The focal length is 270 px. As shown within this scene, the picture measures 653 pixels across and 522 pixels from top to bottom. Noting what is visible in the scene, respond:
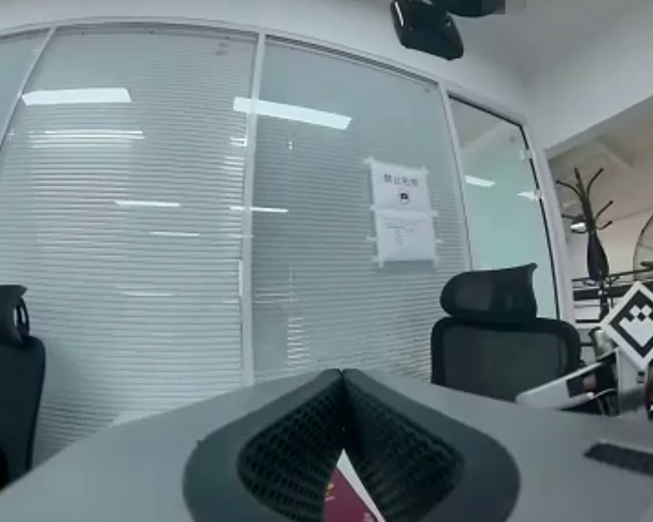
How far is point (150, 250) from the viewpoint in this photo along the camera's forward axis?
843mm

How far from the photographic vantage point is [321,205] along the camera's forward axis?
105.9cm

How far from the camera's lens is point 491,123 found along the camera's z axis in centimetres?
156.5

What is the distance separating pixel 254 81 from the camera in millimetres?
1019

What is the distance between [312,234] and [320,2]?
1388 millimetres

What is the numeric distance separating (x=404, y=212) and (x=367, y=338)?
0.561m

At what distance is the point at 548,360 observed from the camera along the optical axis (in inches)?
20.44

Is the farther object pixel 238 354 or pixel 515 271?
pixel 238 354

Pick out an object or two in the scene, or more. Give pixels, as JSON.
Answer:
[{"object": "glass wall", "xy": [146, 187]}]

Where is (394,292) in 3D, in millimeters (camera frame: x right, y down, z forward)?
(280, 134, 1112)

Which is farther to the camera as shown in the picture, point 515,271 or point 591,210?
point 591,210

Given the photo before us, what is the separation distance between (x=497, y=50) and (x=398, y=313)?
2369 millimetres

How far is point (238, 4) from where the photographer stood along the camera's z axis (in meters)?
1.037

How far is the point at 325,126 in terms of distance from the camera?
110.7cm

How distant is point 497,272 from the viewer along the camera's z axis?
2.366 feet

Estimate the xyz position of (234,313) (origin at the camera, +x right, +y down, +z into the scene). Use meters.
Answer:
(-0.311, 0.178, 0.909)

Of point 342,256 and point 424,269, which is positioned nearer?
point 342,256

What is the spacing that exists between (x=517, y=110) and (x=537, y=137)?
27.6cm
